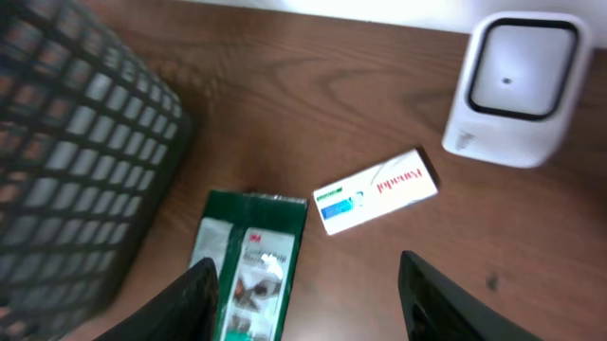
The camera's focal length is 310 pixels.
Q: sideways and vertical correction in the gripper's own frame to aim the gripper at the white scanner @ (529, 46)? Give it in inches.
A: right: 7.9 inches, then up: 2.3 inches
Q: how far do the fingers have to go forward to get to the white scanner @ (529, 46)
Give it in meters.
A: around 0.219 meters
